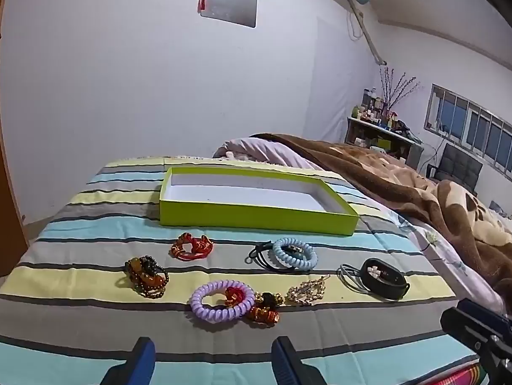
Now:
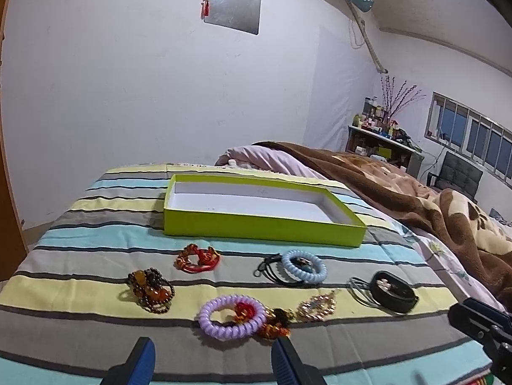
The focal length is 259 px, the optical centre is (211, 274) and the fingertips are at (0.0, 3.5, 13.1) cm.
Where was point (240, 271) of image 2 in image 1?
[232, 258]
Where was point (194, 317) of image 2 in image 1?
[186, 301]
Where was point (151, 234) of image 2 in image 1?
[147, 224]
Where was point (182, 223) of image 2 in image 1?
[177, 213]
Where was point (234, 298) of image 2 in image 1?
[225, 283]
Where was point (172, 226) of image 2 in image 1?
[168, 216]
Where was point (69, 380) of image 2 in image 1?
[70, 363]
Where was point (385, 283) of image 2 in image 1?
[376, 270]
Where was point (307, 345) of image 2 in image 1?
[295, 329]
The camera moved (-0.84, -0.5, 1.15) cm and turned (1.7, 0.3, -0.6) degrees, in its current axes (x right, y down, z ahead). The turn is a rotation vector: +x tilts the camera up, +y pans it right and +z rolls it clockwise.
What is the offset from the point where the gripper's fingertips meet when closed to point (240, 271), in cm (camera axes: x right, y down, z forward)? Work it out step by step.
In image 1: (232, 258)
Lens distortion: small
Without the rotation = (232, 258) rotated by (-1.7, -0.3, 0.6) degrees = (231, 266)
Disparity in x = 231 - 240 = -9 px, too small to triangulate
Depth ≈ 26.6 cm
Right of the camera = (x - centre x) · depth / focal length = (240 - 211) · 26.6 / 259 = 3.0 cm
Down from the camera = (y - centre y) · depth / focal length = (271 - 274) · 26.6 / 259 = -0.3 cm
Offset = (right, down, depth) - fingertips = (3.0, -0.3, 26.6) - (0.0, 3.5, 13.1) = (3.0, -3.8, 13.5) cm
Would closing now pinch that exact spot? no
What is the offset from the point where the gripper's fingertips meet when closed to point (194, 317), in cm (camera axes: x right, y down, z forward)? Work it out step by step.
In image 1: (186, 301)
Lens distortion: too large to triangulate
Depth ≈ 20.9 cm
Right of the camera = (x - centre x) · depth / focal length = (194 - 211) · 20.9 / 259 = -1.4 cm
Down from the camera = (y - centre y) · depth / focal length = (317 - 274) · 20.9 / 259 = 3.5 cm
Offset = (right, down, depth) - fingertips = (-1.4, 3.5, 20.9) - (0.0, 3.5, 13.1) = (-1.4, 0.0, 7.8) cm
Would closing now pinch that exact spot? no
